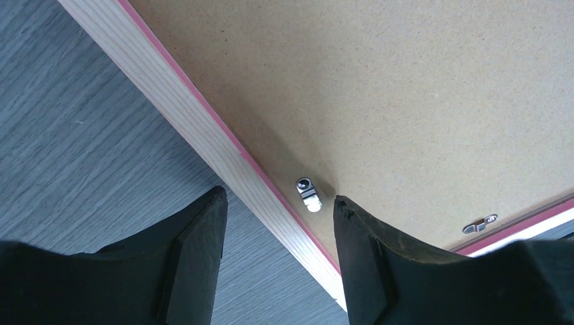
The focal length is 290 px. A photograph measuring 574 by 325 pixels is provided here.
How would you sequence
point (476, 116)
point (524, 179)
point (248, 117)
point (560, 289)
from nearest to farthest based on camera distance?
point (560, 289)
point (248, 117)
point (476, 116)
point (524, 179)

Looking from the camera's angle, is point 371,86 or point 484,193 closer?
point 371,86

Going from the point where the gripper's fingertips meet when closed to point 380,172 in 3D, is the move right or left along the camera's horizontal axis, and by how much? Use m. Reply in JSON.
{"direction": "right", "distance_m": 0.055}

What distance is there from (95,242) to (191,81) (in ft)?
0.368

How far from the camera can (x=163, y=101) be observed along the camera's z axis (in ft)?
0.358

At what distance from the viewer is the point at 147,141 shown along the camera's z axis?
0.436 feet

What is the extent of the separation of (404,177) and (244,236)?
0.101m

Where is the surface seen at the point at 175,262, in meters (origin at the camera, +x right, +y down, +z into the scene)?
(-0.030, 0.027, 0.079)

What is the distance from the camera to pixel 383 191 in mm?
171

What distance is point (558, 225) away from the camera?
0.704 ft

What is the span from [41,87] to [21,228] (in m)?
0.082

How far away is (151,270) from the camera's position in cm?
6.5

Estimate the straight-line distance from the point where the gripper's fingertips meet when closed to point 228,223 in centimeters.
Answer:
4.0

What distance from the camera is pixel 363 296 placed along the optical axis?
0.091m

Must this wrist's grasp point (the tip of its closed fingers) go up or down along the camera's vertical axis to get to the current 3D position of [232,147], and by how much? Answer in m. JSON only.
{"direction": "up", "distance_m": 0.025}

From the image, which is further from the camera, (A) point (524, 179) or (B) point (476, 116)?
(A) point (524, 179)

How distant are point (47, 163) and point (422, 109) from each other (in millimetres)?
177

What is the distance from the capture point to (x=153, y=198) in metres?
0.151

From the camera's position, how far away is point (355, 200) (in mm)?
171

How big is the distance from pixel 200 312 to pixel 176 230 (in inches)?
1.31

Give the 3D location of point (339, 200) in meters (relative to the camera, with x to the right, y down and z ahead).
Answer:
(0.024, 0.017, 0.134)

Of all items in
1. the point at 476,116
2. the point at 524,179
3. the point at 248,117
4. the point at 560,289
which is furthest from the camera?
the point at 524,179

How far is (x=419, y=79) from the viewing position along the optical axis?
0.132 m

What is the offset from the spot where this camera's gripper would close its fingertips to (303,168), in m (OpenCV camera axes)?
(0.012, -0.015, 0.001)

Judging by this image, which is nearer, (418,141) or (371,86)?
(371,86)

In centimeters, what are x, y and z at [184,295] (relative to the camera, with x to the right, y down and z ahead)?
(-3.0, 3.9, 8.6)

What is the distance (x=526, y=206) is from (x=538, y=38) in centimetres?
12.3
